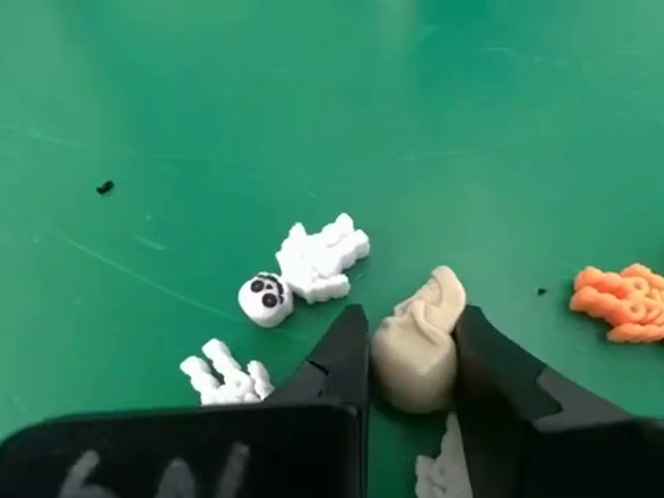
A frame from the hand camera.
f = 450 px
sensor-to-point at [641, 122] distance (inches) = 4.9
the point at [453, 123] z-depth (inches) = 5.1
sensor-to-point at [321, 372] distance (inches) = 2.8
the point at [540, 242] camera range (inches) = 4.4
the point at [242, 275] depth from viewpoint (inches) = 4.6
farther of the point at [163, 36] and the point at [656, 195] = point at [163, 36]
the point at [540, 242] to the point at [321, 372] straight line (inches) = 2.8
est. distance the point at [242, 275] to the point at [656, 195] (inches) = 4.5
